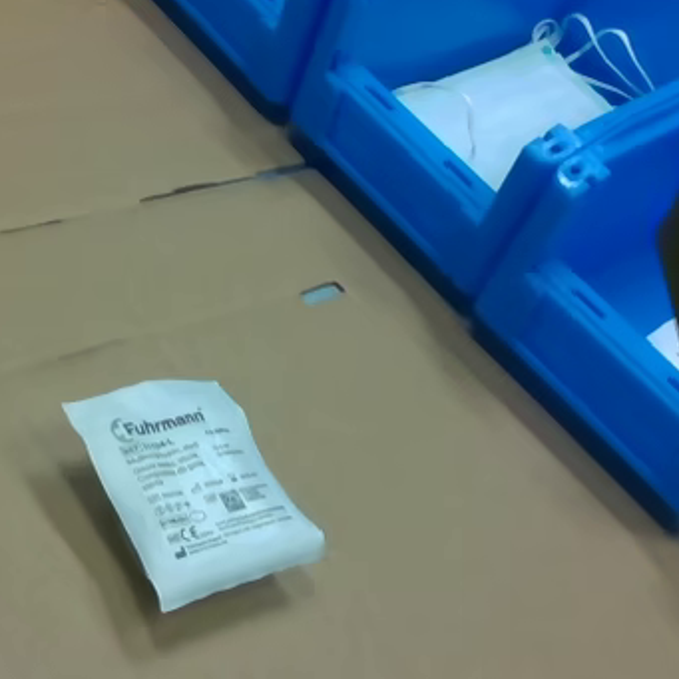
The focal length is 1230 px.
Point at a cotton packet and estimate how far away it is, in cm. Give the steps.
Location: (194, 492)
Endpoints: (149, 380), (247, 583)
Apparent span = √((247 - 149)² + (583 - 380)²) = 225 px
True span ≈ 8.6 cm
Depth = focal length × true span / apparent span = 1230 × 8.6 / 225 = 47.0 cm
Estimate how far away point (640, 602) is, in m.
0.527
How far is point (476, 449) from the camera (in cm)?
55.6
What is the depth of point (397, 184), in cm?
61.7
